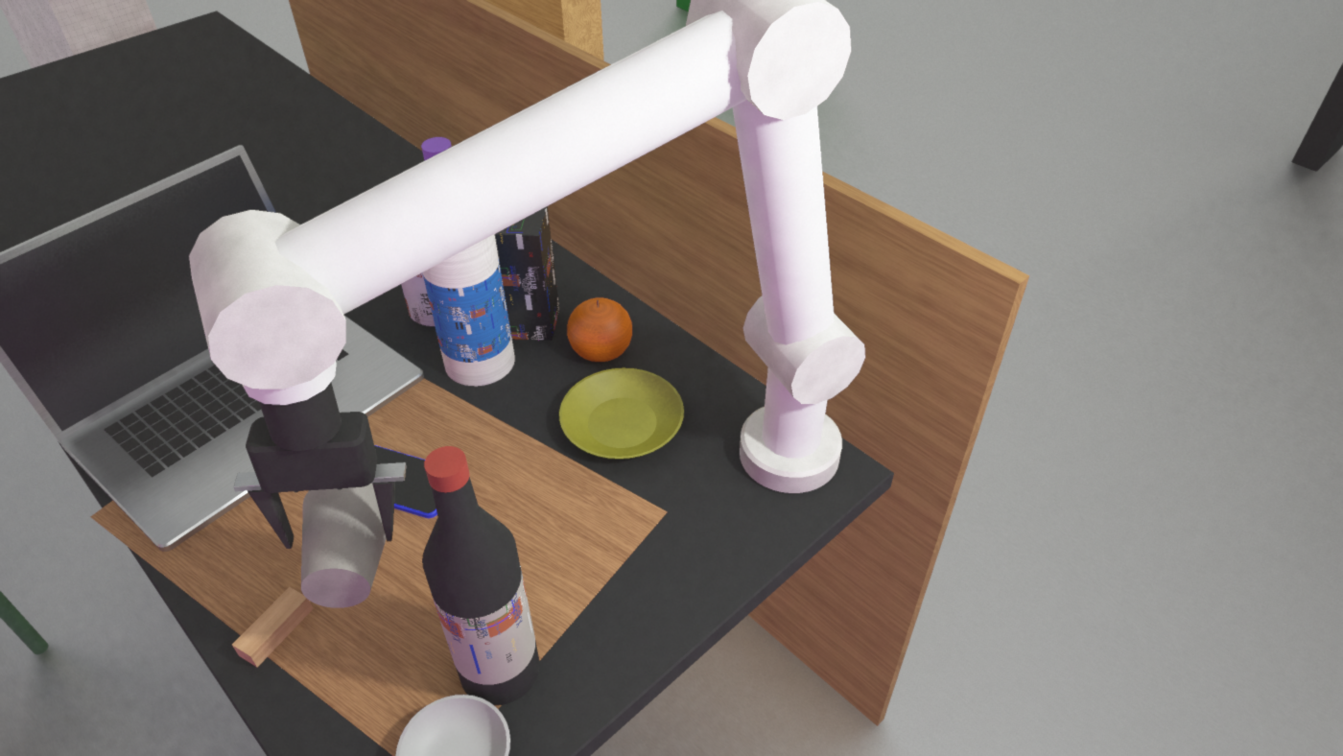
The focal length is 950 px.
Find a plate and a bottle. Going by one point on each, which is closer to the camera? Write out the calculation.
Plate: at (621, 413), depth ≈ 113.5 cm
Bottle: at (478, 587), depth ≈ 74.5 cm
Depths: 74.5 < 113.5
Closer: bottle
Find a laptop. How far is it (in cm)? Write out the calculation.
Location: (147, 351)
Edges: (102, 207), (236, 505)
Size in the image = √((236 − 102)² + (505 − 207)²) = 327 px
Real size ≈ 37.5 cm
Distance = focal length × real size / size in the image = 950 × 37.5 / 327 = 108.9 cm
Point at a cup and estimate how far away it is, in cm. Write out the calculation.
Location: (341, 545)
Edges: (302, 545), (384, 545)
Size in the image = 384 − 302 = 82 px
Real size ≈ 6.7 cm
Distance = focal length × real size / size in the image = 950 × 6.7 / 82 = 77.6 cm
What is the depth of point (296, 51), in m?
3.692
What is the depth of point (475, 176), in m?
0.646
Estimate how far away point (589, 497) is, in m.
1.049
